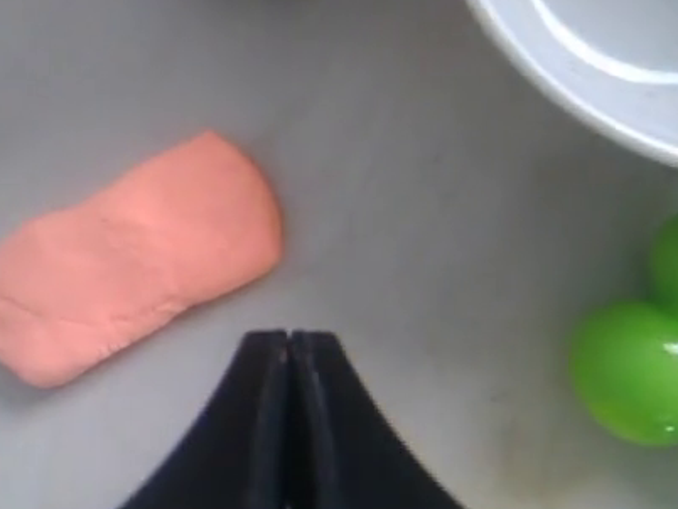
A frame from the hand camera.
How far away from the viewer does point (395, 442) sit?
8.9 centimetres
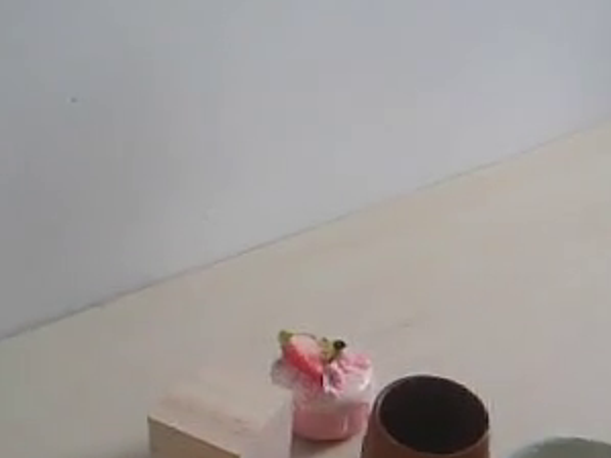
How far away from the viewer does point (56, 133) sit?
65.8 centimetres
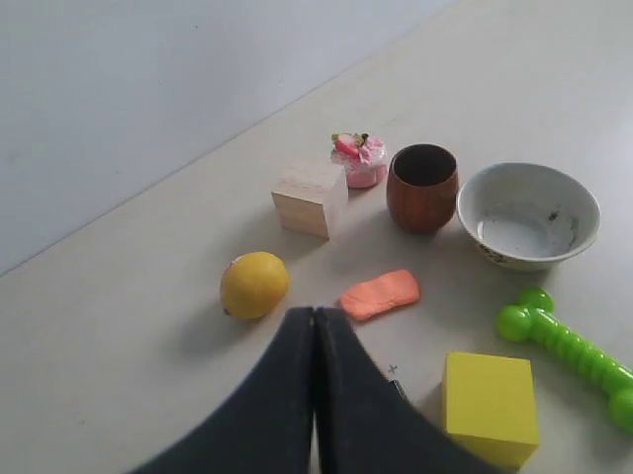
How far away from the viewer does point (236, 86) sit?
63.8 centimetres
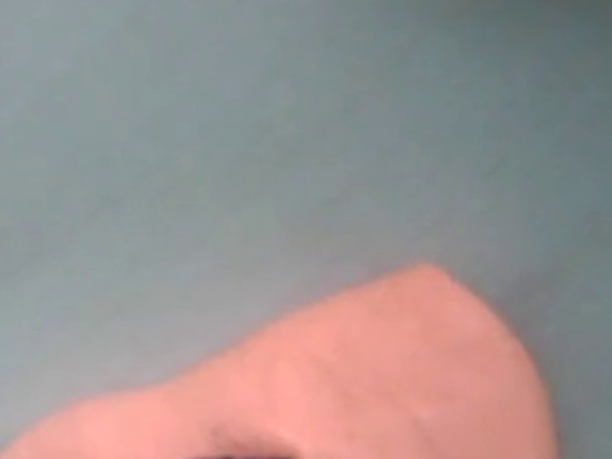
How far away from the viewer does point (192, 315) sit?
11.3 centimetres
